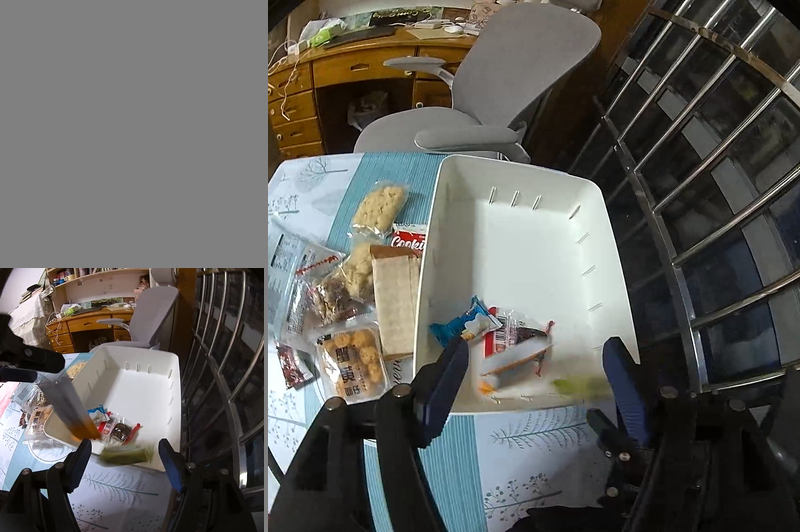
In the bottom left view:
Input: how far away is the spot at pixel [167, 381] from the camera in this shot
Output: 42.2 cm
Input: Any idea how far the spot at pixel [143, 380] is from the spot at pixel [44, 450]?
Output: 38.8 cm
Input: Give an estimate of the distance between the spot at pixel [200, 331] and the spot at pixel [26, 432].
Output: 83.7 cm
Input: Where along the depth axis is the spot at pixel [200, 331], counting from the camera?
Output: 51.7 cm
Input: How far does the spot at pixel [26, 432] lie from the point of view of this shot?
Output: 24.2 cm
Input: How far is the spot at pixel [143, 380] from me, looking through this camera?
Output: 42.6 cm
